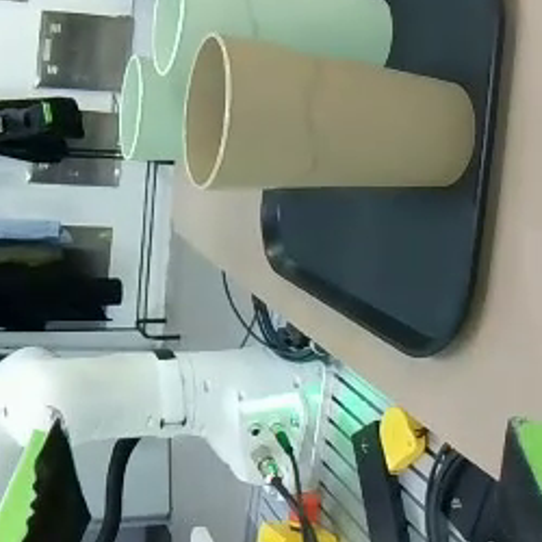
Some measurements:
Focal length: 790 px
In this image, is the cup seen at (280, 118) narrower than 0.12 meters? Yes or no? Yes.
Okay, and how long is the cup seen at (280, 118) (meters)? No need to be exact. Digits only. 0.17
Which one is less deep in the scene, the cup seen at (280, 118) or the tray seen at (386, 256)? cup
